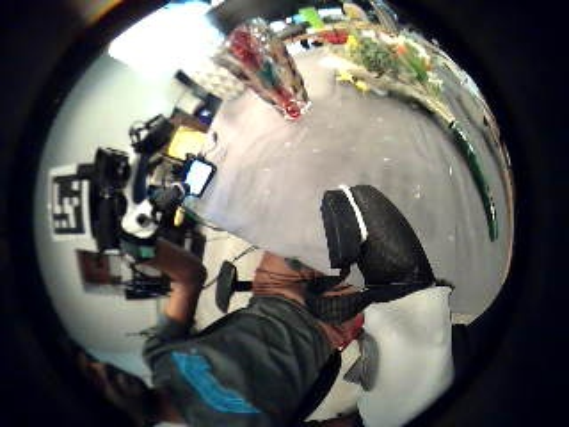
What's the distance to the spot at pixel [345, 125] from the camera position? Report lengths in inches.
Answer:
8.0
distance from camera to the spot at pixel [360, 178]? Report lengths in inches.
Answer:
7.2
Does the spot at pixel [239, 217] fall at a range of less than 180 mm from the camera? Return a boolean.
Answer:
false
